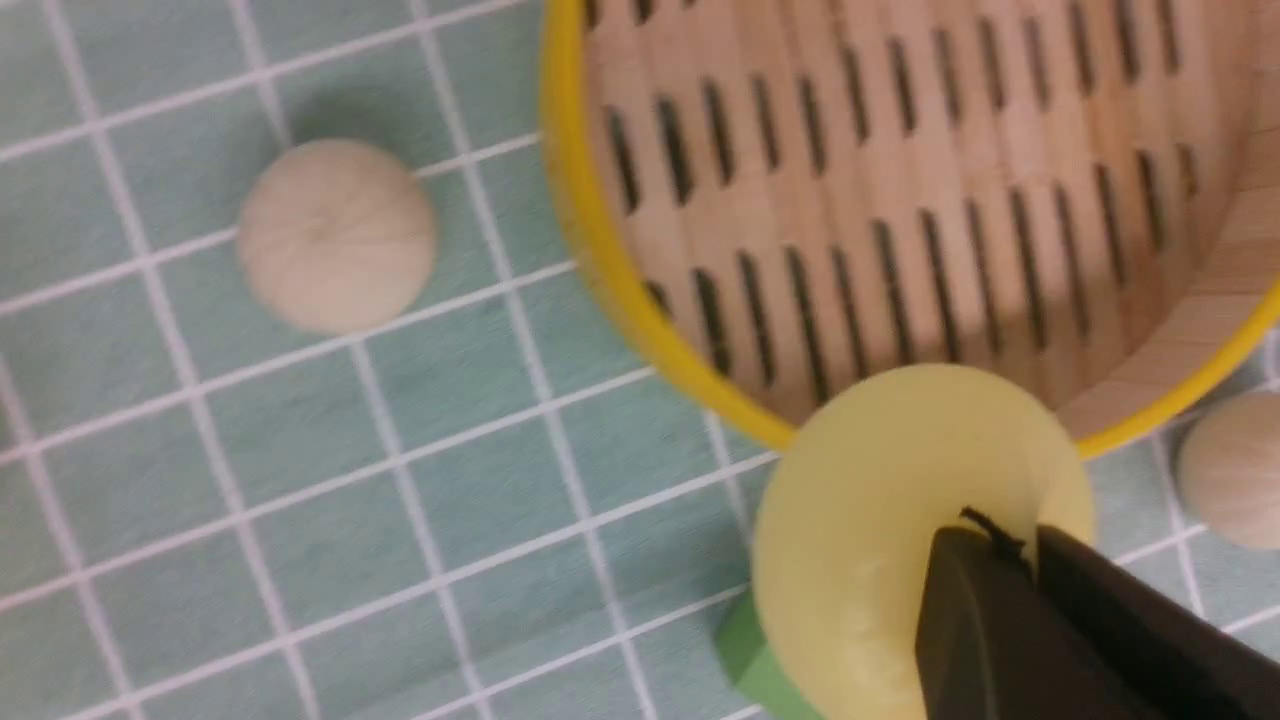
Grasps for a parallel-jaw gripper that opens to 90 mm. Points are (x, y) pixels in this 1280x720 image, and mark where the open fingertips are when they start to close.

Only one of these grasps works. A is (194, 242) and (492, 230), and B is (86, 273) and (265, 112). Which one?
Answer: A

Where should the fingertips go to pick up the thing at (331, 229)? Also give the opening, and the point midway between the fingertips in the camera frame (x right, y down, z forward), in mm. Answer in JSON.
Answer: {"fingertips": [[313, 364], [380, 112]], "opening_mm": 76, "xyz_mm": [-87, -38, 263]}

